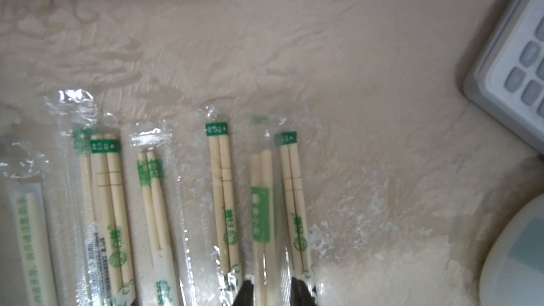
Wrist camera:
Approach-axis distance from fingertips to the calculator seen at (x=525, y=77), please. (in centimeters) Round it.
6cm.

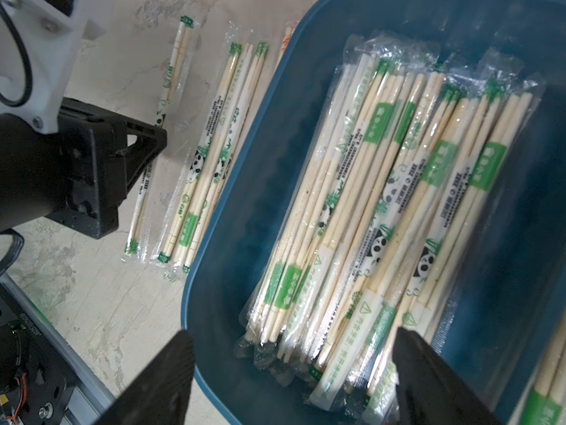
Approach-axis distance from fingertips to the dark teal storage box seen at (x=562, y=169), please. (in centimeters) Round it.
8cm.

